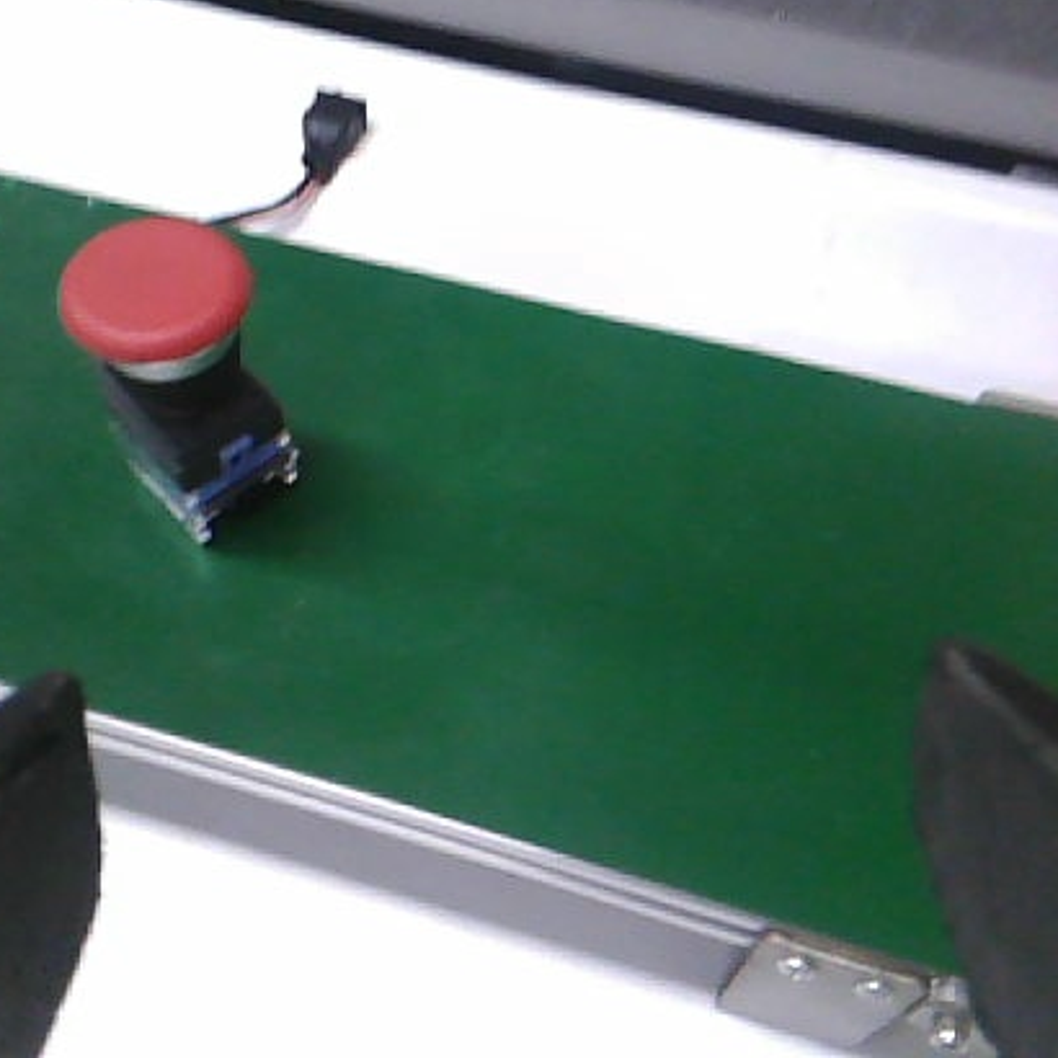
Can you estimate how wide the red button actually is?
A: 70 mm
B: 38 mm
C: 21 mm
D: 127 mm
B
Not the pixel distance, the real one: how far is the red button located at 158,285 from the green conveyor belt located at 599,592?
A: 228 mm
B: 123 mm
B
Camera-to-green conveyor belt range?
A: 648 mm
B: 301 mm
B
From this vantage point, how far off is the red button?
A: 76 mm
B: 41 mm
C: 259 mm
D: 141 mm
C
